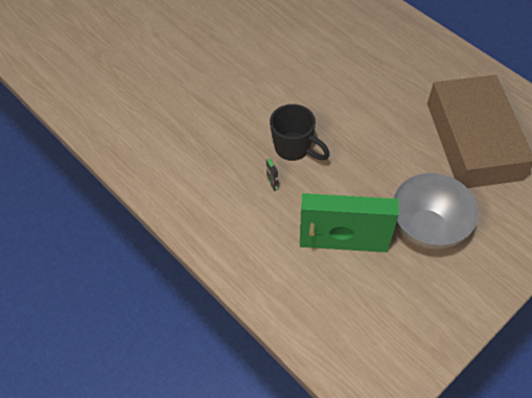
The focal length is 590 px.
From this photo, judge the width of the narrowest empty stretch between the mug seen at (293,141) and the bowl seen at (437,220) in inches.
Roughly 5.3in.

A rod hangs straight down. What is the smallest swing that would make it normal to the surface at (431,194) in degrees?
Roughly 45°.

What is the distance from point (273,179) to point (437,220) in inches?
Roughly 11.2in.

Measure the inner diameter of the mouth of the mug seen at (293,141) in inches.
Roughly 2.7in.

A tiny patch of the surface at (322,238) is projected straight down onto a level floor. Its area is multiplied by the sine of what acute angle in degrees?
Roughly 0°.

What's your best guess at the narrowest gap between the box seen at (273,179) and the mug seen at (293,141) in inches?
Roughly 1.5in.

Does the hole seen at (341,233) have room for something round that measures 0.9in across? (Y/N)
Y.

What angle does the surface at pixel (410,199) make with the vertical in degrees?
Roughly 44°.

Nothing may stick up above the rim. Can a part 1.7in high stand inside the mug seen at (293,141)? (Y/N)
Y.

